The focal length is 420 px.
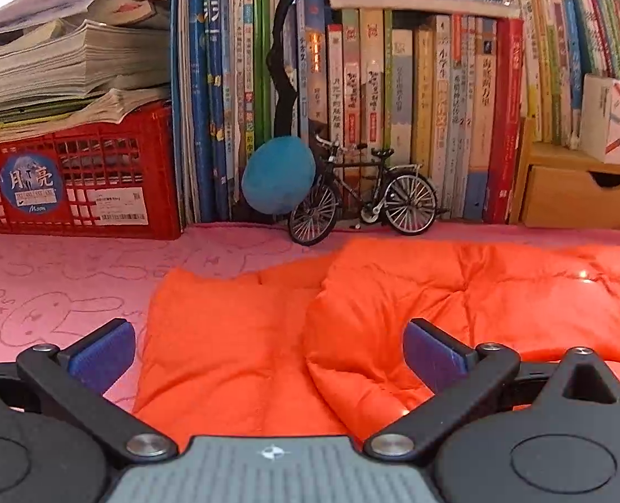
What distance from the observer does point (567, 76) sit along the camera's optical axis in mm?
393

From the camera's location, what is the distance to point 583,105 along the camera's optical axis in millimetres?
393

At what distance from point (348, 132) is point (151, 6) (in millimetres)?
236

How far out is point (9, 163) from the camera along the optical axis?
1.246 ft

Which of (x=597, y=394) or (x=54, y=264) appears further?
(x=54, y=264)

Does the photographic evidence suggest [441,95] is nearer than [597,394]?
No

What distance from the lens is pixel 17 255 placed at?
0.369 m

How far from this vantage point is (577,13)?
14.05 inches

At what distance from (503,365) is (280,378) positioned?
11.2cm

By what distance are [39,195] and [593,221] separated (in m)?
0.640

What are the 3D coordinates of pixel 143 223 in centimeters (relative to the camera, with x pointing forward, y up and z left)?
(40.8, 2.8, 17.3)

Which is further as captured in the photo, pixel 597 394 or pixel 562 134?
pixel 562 134

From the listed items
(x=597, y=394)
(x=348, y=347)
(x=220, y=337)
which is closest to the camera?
(x=597, y=394)

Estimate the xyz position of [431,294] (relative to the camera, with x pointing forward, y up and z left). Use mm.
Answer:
(188, -20, -57)

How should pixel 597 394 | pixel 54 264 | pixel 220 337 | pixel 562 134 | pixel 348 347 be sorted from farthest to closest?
pixel 562 134
pixel 54 264
pixel 220 337
pixel 348 347
pixel 597 394

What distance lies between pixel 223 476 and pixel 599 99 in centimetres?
49.7

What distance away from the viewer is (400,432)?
0.218ft

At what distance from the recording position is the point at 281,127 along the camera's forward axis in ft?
1.233

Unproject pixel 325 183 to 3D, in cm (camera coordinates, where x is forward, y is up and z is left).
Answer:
(39.7, 6.5, -1.5)

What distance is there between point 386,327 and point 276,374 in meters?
0.053

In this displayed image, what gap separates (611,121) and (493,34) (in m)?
0.162

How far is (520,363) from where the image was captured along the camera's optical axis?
0.093 m

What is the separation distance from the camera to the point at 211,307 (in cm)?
21.6
